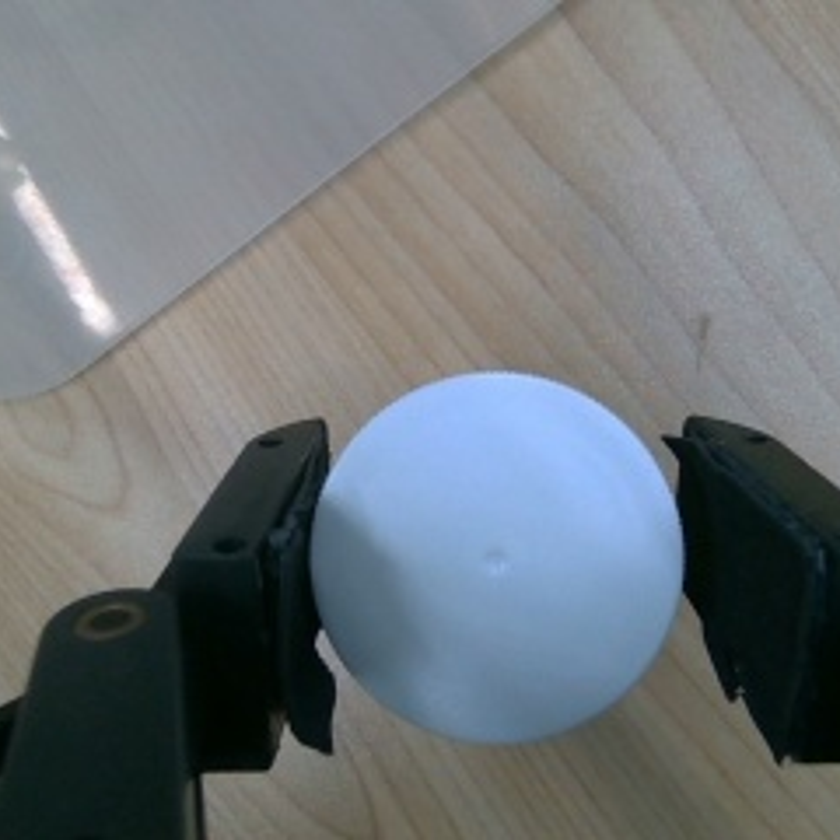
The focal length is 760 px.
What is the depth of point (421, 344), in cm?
13.5
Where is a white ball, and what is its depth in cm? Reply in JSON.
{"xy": [498, 533], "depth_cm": 7.0}
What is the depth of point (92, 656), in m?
0.061
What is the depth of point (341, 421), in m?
0.136
